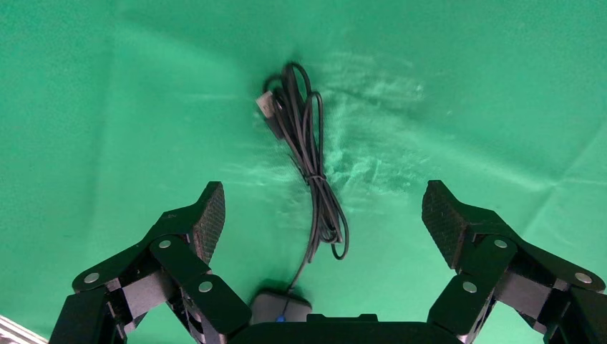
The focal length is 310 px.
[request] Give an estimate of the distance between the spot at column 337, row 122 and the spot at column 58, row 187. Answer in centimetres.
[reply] About 20.4 cm, straight-line.
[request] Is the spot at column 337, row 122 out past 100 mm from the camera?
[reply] yep
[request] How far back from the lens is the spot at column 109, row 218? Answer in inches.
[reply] I'd say 9.1 in.
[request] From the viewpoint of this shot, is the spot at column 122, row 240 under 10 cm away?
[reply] nope
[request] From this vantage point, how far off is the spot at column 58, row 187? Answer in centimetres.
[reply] 22.0 cm or so.
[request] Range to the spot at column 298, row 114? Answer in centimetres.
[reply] About 20.7 cm from the camera.
